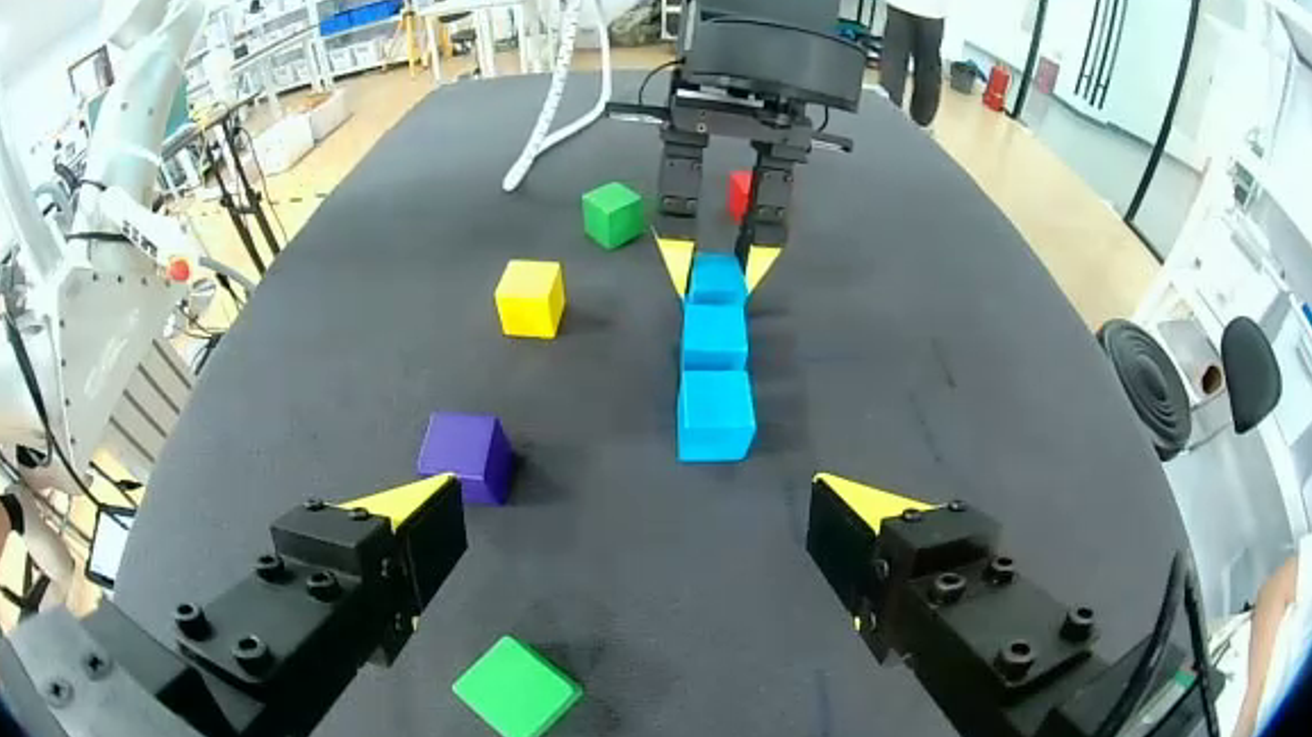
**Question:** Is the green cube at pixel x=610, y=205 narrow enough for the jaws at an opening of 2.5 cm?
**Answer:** No.

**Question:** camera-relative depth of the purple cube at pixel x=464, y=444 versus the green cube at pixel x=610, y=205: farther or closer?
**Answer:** closer

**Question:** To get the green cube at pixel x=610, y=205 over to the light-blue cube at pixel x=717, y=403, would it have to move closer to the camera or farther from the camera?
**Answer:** closer

